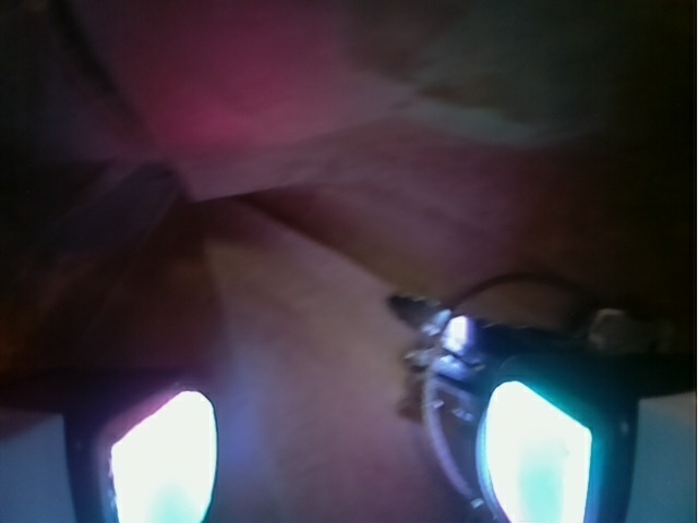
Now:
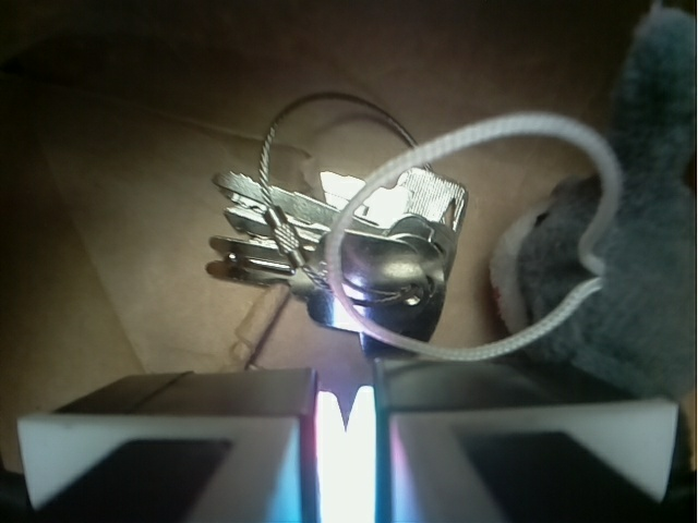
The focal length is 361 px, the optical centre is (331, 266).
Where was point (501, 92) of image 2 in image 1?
moved
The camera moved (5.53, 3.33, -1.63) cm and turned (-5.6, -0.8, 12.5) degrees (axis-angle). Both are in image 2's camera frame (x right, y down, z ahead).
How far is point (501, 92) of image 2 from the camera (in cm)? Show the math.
Same point in image 1: it moved, so can't triangulate
Depth by eye ≈ 8.5 cm
